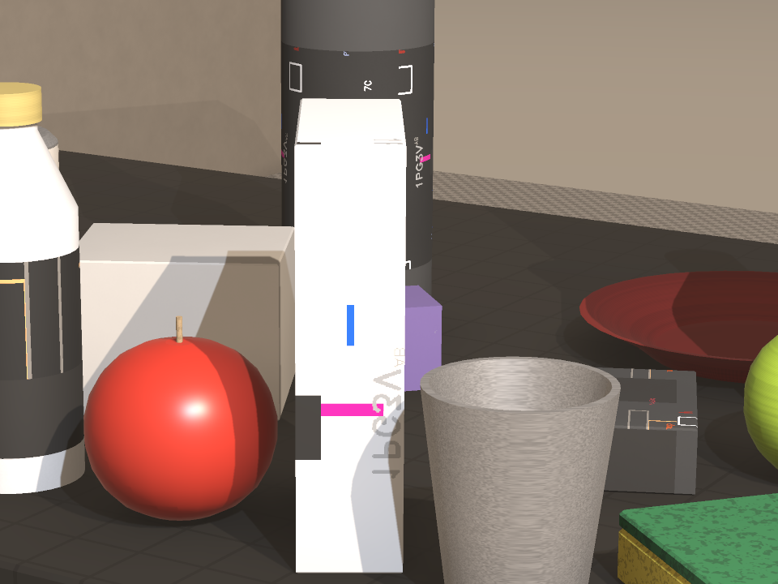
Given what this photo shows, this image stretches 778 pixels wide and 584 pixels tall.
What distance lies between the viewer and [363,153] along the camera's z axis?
0.84 m

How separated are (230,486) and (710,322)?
0.39 meters

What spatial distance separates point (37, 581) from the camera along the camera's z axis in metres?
0.88

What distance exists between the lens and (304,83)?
1.15m

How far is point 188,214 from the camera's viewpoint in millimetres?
1483

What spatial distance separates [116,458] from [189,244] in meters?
0.20

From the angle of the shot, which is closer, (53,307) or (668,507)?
(668,507)

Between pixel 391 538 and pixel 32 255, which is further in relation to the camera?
pixel 32 255

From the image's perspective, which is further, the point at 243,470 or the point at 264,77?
the point at 264,77

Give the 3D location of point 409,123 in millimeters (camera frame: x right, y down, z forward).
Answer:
(10, -82, 1158)

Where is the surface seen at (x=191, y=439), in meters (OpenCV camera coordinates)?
(-0.075, 0.056, 0.900)

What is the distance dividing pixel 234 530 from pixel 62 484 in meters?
0.09

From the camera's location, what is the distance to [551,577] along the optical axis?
0.82 meters

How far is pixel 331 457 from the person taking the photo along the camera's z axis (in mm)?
869

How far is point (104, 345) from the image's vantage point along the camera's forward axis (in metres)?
1.06

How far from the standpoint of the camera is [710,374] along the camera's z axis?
3.702ft

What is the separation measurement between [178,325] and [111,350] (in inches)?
5.57
